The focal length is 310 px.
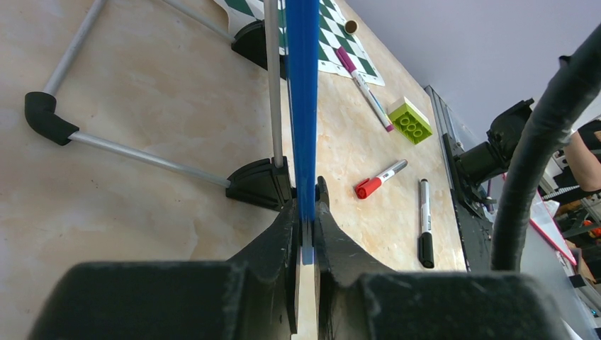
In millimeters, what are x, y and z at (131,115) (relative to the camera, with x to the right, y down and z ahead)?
(-98, -31, 171)

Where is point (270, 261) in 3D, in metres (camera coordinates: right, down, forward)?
(-0.009, 0.023, 0.078)

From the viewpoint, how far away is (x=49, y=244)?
4.69 inches

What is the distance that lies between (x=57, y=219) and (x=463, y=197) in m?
0.508

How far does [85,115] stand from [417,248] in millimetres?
303

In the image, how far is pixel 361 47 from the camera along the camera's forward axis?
0.544 meters

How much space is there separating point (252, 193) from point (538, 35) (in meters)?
0.796

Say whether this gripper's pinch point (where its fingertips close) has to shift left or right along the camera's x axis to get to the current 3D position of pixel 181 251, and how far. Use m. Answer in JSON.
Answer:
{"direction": "left", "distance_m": 0.063}

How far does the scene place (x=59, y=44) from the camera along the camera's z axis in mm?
163

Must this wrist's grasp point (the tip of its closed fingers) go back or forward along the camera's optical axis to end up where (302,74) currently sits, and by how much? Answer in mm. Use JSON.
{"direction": "back", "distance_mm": 82}

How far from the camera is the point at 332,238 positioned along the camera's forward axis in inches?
3.69

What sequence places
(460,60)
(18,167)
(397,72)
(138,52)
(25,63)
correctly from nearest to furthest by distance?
(18,167), (25,63), (138,52), (397,72), (460,60)

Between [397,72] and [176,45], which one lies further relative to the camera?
[397,72]

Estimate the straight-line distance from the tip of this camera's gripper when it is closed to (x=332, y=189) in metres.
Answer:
0.122

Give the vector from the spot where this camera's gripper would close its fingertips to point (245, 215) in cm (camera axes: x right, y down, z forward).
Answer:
(-3.7, 0.9, 4.2)

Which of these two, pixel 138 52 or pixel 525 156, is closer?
pixel 525 156

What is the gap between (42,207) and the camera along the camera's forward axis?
123 millimetres

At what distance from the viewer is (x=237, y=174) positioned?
0.187 m

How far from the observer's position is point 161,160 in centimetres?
16.8

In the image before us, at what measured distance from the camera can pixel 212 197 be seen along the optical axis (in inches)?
7.15

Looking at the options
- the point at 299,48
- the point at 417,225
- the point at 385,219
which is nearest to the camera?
the point at 299,48

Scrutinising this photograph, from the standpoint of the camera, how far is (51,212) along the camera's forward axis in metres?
0.125

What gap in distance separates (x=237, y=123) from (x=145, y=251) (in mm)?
116

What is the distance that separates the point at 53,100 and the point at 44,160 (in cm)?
3.2

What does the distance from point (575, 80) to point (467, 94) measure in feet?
2.715

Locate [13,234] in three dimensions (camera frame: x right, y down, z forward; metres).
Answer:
(-0.110, 0.024, 0.114)
